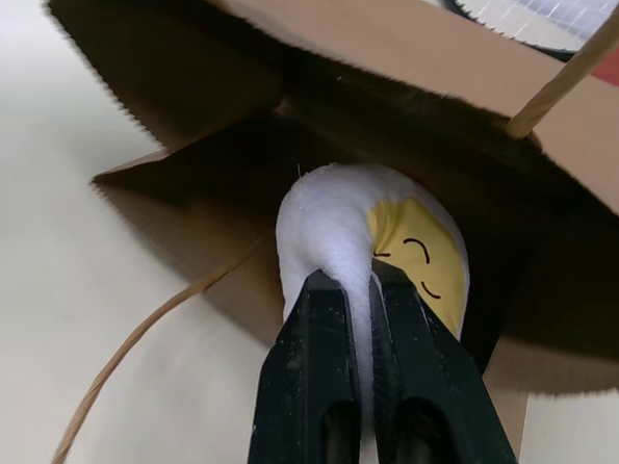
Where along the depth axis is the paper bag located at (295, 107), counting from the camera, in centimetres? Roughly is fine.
23 centimetres.

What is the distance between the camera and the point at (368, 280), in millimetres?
81 millimetres.

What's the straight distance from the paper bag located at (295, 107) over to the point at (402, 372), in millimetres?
192 millimetres.

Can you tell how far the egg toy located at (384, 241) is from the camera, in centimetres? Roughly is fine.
11 centimetres.

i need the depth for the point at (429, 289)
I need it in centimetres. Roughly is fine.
11 centimetres.

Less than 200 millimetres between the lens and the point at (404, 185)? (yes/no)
Yes.

